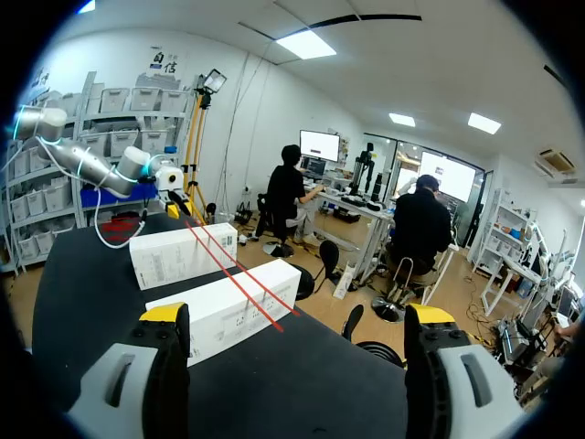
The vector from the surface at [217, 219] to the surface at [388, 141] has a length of 5.31m.
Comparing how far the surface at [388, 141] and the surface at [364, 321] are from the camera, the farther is the surface at [388, 141].
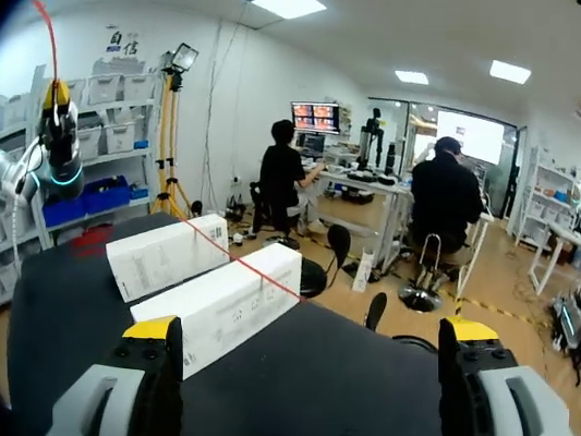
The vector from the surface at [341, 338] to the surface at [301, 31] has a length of 3.52m.
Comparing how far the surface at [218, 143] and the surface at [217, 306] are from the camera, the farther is the surface at [218, 143].
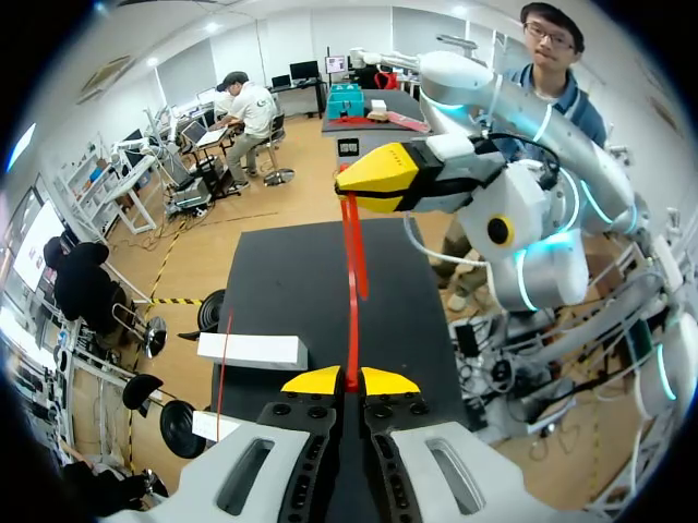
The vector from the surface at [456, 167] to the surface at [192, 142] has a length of 2.48m.
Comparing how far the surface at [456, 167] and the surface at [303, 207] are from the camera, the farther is the surface at [303, 207].
